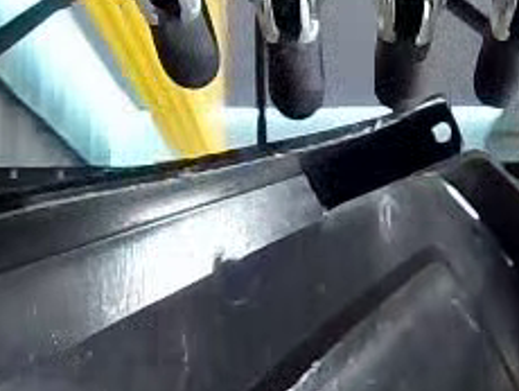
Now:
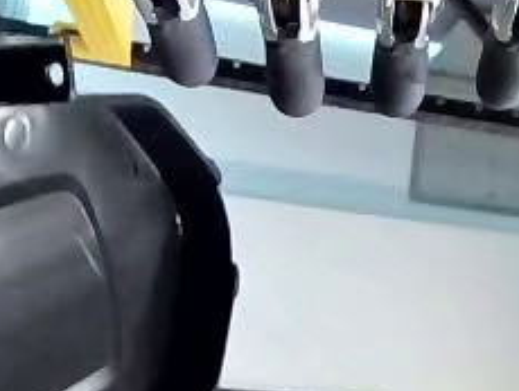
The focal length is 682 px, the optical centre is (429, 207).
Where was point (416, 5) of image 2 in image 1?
on the gripper
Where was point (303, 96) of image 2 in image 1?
on the gripper
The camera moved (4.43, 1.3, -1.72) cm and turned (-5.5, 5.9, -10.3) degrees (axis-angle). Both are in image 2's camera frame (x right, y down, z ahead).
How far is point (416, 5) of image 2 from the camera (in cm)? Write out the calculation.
In image 1: it moves with the camera, so can't triangulate
Estimated depth ~ 15.8 cm
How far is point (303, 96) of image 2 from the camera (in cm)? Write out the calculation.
In image 1: it moves with the camera, so can't triangulate
Estimated depth ~ 18.0 cm
